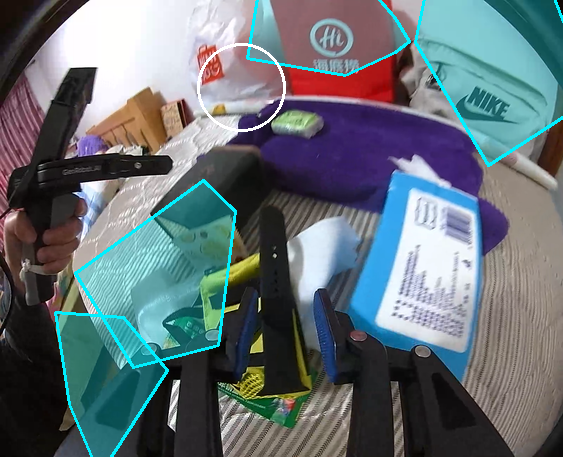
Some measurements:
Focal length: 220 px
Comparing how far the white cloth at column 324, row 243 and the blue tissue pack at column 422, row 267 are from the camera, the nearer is the blue tissue pack.
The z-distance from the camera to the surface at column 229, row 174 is 20.2 centimetres.
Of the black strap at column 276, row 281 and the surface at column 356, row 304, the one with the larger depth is the black strap at column 276, row 281.
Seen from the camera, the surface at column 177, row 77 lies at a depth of 59.4 centimetres.
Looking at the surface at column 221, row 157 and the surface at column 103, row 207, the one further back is the surface at column 103, row 207.
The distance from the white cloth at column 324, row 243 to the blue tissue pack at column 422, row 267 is 6.9 centimetres.
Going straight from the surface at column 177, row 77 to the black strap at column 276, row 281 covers 91.3 centimetres.
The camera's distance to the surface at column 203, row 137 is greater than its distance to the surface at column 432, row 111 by 14.1 centimetres.
